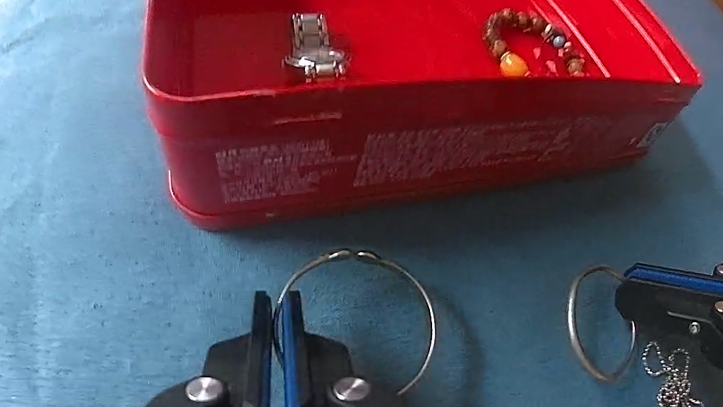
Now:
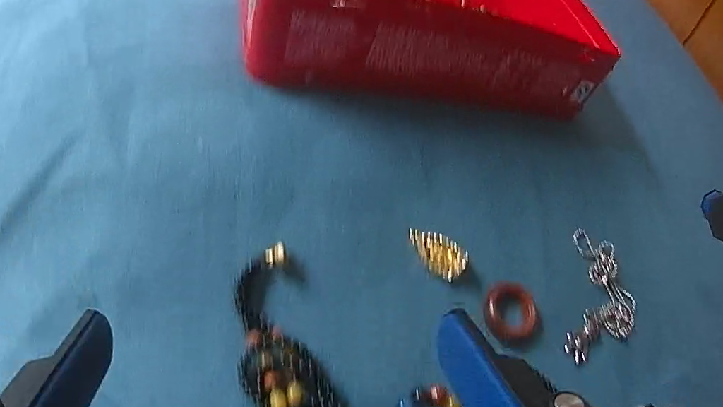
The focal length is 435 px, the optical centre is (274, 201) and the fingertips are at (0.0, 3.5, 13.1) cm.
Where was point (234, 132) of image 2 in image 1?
[169, 333]
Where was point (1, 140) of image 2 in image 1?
out of view
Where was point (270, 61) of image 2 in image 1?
[207, 204]
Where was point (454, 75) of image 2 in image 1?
[490, 165]
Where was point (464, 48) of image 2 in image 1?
[504, 132]
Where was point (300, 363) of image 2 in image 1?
out of view
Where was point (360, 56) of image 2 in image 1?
[344, 178]
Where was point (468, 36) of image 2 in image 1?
[509, 117]
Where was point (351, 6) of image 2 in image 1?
[317, 118]
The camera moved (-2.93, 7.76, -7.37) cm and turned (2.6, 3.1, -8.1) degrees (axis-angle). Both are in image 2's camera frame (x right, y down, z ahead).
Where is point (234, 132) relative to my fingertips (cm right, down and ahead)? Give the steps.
In image 1: (169, 333)
Lens distortion: small
Without the rotation = (169, 333) rotated by (-2.6, -3.1, 8.1) degrees = (122, 339)
Disparity in y = 339 − 132 = 207 px
Pixels from centre = 339 − 201 = 138 px
Depth = (focal length × move down − pixels from centre × move ahead) / disparity = (435 × 7.76 − 138 × (-7.37)) / 207 = (3375.6 − (-1017.06)) / 207 = 4392.66 / 207 = 21.2 cm
Right of the camera = (x − centre x) × depth / focal length = (234 − 274) × 21.2 / 435 = -1.9 cm
Down from the camera = (y − centre y) × depth / focal length = (132 − 201) × 21.2 / 435 = -3.4 cm
Offset = (right, down, depth) − fingertips = (-1.9, -3.4, 21.2) − (0.0, 3.5, 13.1) = (-1.9, -6.9, 8.1) cm
Between the fingers? no
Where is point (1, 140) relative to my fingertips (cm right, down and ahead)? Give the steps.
In image 1: out of view, so can't triangulate
Depth ≈ 18.6 cm
Right of the camera ≈ -13.8 cm
Down from the camera ≈ -3.0 cm
Offset = (right, down, depth) − fingertips = (-13.8, -3.0, 18.6) − (0.0, 3.5, 13.1) = (-13.8, -6.5, 5.5) cm
Between the fingers? no
